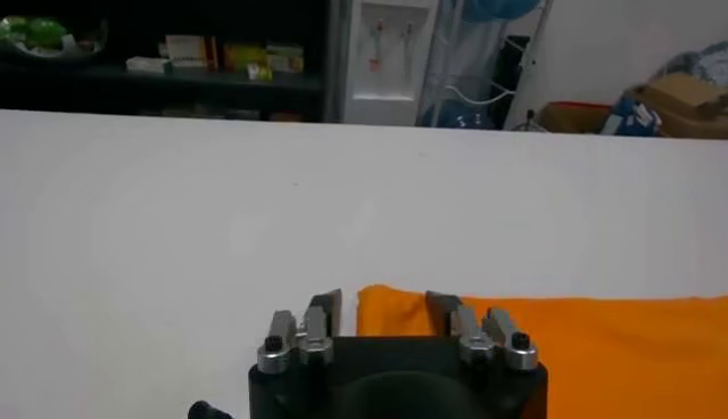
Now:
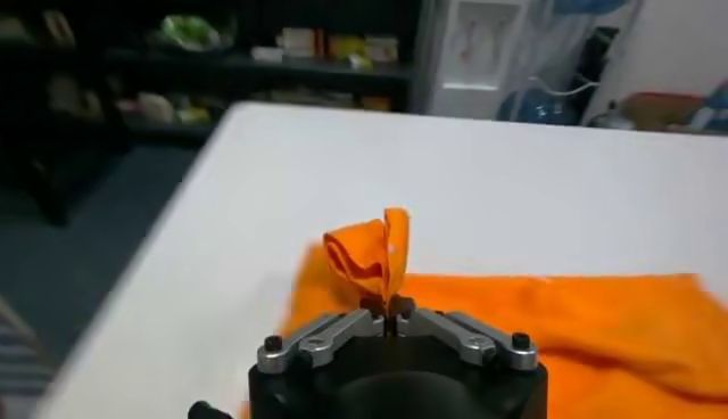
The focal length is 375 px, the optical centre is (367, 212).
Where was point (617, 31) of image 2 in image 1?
[527, 40]
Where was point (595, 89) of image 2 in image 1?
[512, 98]
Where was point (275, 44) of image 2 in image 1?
[159, 55]
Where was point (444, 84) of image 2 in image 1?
[354, 95]
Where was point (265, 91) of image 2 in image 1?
[155, 109]
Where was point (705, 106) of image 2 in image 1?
[614, 114]
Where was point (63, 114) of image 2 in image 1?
out of view
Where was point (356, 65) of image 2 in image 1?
[253, 75]
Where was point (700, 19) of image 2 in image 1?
[599, 31]
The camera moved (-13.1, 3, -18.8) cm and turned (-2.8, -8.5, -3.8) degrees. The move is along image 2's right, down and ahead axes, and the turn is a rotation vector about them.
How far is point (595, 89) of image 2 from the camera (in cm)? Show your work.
In image 1: (512, 98)
Lens distortion: small
With the camera's turn undone = (512, 98) rotated by (2.8, 8.5, 3.8) degrees = (592, 81)
Parallax in y = 81 − 89 = -8 px, too small to triangulate
Depth by eye ≈ 162.7 cm
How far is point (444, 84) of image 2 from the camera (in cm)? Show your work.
In image 1: (354, 95)
Lens distortion: small
With the camera's turn undone = (354, 95) rotated by (2.8, 8.5, 3.8) degrees = (419, 75)
Parallax in x = 419 − 444 = -25 px
Pixels from centre = 419 − 367 = 52 px
Depth = (focal length × move right − pixels from centre × move ahead) / parallax = (375 × (-13.1) − 52 × (-18.8)) / (-25) = (-4912.5 − (-977.6)) / (-25) = -3934.9 / (-25) = 157.4 cm
